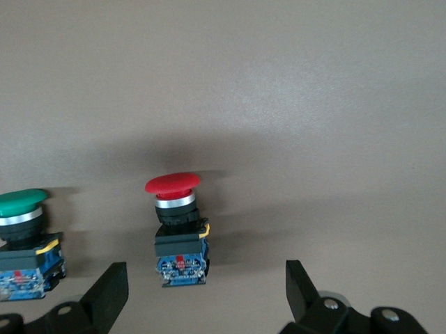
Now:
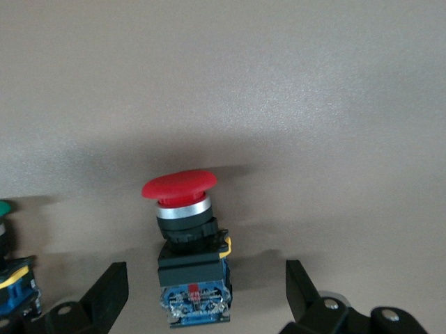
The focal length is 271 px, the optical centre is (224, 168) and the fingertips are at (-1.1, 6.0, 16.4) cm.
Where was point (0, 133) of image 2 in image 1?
[37, 138]
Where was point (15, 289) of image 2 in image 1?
[49, 255]
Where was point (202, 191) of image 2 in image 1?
[189, 189]
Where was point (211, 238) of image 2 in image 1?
[194, 223]
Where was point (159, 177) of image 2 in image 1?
[157, 177]
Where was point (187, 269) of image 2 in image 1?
[176, 245]
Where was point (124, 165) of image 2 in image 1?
[132, 165]
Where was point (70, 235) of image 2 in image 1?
[89, 218]
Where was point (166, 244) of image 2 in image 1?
[162, 226]
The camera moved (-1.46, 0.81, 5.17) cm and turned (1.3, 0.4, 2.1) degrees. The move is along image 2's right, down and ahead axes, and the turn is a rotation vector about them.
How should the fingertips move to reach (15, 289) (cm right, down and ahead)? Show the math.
Same point in image 1: (49, 255)
Lens distortion: small
With the camera's turn undone = (49, 255) rotated by (-1.3, -0.4, -2.1) degrees = (48, 269)
Disparity in x = 48 − 15 = 33 px
Pixels from centre = 48 − 224 = -176 px
Depth = (focal length × move right − pixels from centre × move ahead) / disparity = (271 × (-1.46) − (-176) × 5.17) / 33 = (-395.66 − (-909.92)) / 33 = 514.26 / 33 = 15.6 cm
Right of the camera ≈ -12.2 cm
Down from the camera ≈ 7.1 cm
From the fingertips = (right, down, depth) − fingertips = (-12.2, 7.1, 15.6) − (-1.1, 6.0, 16.4) = (-11.1, 1.1, -0.8) cm
Is that point where the fingertips would close? no
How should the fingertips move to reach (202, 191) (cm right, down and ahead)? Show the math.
Same point in image 1: (189, 189)
Lens distortion: small
With the camera's turn undone = (189, 189) rotated by (-1.3, -0.4, -2.1) degrees = (188, 197)
Disparity in x = 188 − 202 = -14 px
Pixels from centre = 188 − 224 = -36 px
Depth = (focal length × move right − pixels from centre × move ahead) / disparity = (271 × (-1.46) − (-36) × 5.17) / (-14) = (-395.66 − (-186.12)) / (-14) = -209.54 / (-14) = 15.0 cm
Right of the camera = (x − centre x) × depth / focal length = (202 − 224) × 15.0 / 271 = -1.2 cm
Down from the camera = (y − centre y) × depth / focal length = (191 − 168) × 15.0 / 271 = 1.3 cm
From the fingertips = (right, down, depth) − fingertips = (-1.2, 1.3, 15.0) − (-1.1, 6.0, 16.4) = (-0.1, -4.7, -1.4) cm
Is that point where the fingertips would close? no
